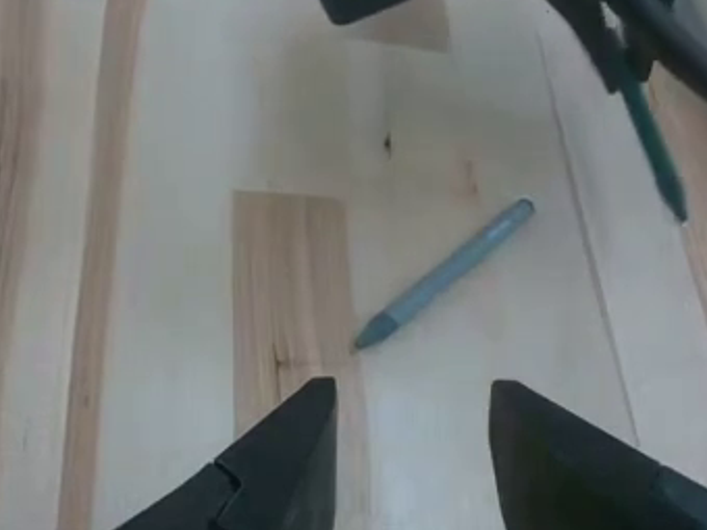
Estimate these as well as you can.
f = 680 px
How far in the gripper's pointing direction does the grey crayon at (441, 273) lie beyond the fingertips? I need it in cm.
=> 12.0 centimeters
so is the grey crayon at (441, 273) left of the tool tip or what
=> nope
